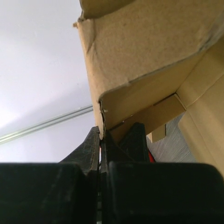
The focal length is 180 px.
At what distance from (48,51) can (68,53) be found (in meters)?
0.07

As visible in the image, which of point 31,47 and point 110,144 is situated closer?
point 110,144

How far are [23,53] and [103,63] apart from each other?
0.59m

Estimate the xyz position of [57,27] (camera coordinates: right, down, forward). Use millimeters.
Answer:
(-170, -266, 566)

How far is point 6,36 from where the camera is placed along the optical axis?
20.57 inches

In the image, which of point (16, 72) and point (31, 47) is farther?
point (16, 72)

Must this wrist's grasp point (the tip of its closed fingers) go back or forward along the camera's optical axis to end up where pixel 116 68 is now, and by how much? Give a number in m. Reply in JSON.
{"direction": "back", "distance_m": 0.043}

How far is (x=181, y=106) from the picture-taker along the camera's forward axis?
25.2cm

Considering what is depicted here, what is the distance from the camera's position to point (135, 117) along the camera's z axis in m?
0.24

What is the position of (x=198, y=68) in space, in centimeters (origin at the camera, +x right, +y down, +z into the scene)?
(9.4, -4.7, 20.1)

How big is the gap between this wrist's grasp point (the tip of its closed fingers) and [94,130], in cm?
1.1

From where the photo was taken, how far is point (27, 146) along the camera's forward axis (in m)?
0.92

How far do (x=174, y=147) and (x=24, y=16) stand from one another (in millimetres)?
518

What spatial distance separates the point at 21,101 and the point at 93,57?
760 mm

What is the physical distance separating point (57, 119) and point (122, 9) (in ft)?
2.99

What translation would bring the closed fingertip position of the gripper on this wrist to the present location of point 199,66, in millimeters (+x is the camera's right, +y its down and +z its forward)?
(103, -67, 50)

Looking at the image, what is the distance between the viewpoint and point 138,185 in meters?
0.03

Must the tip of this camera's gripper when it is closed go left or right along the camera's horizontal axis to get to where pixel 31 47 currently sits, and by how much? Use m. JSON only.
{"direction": "left", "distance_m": 0.256}

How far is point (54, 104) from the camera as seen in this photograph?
2.855ft

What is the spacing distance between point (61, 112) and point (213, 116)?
2.718 feet

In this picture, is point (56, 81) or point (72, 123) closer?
point (56, 81)

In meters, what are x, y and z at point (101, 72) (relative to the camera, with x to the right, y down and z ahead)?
(-0.006, -0.023, 0.107)

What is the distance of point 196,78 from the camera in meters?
0.21

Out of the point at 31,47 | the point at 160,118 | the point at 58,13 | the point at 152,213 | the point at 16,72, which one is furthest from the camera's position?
the point at 16,72

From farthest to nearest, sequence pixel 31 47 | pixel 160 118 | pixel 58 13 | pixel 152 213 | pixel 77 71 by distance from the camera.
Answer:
pixel 77 71
pixel 31 47
pixel 58 13
pixel 160 118
pixel 152 213

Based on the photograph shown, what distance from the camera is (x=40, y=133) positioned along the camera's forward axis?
951mm

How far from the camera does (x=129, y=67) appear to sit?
0.344 feet
